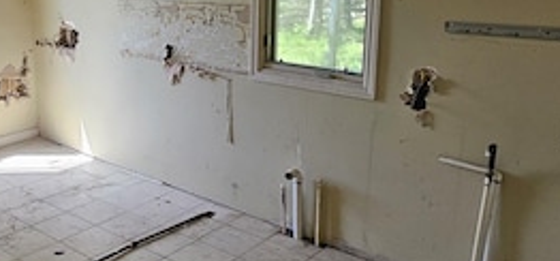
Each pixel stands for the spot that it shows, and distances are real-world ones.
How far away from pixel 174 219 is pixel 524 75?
2.20 meters

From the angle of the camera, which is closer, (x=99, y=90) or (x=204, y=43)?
(x=204, y=43)

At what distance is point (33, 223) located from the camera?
355cm

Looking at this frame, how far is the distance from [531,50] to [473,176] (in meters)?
0.68

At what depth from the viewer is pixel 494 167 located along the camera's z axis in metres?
3.11

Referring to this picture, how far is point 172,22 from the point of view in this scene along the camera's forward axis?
402cm

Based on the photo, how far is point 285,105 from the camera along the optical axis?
3.68 metres

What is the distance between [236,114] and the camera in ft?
12.8

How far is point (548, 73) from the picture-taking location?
291 cm

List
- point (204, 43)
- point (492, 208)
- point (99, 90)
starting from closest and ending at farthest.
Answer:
1. point (492, 208)
2. point (204, 43)
3. point (99, 90)

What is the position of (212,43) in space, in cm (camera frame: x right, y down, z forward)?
(-48, -60, 386)

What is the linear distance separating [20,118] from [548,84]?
4.18 meters

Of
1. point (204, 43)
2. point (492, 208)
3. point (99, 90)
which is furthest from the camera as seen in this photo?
point (99, 90)

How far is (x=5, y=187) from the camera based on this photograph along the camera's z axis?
4039mm

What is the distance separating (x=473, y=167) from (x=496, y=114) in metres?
0.29

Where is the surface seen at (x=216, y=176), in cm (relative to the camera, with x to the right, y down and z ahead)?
(-48, 33, 411)

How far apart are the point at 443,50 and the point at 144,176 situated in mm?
2477

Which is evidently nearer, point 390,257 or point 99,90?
point 390,257

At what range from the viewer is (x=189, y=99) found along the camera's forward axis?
4.12 m

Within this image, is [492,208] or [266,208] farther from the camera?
[266,208]

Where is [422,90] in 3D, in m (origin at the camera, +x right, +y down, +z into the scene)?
(0.68, -0.22, 3.17)

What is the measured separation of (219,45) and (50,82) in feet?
6.80

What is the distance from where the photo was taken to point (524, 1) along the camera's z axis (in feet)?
9.41
